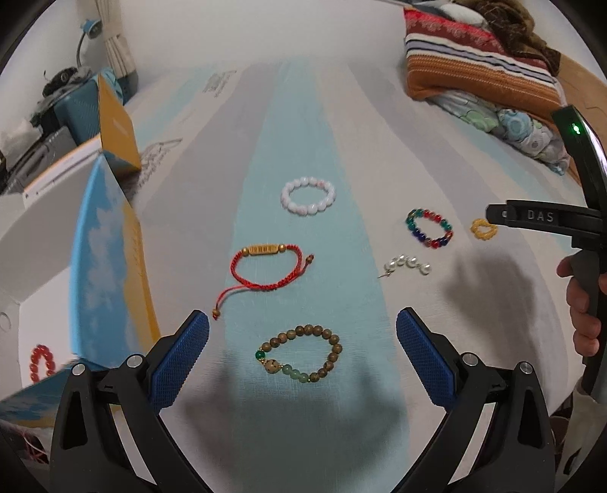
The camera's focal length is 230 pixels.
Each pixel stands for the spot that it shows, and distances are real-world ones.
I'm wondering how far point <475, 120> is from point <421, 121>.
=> approx 31.4 cm
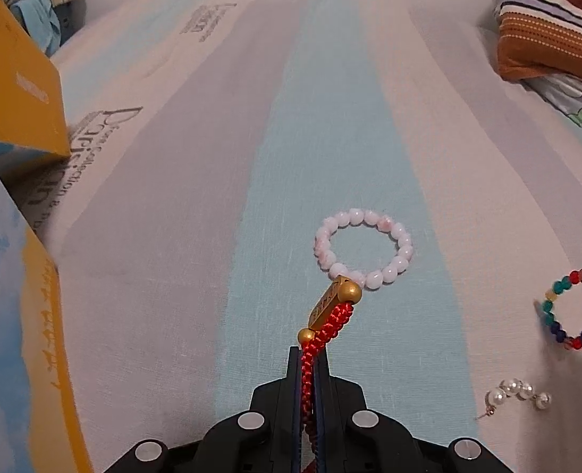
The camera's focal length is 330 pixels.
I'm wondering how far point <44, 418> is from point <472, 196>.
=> approx 36.6 cm
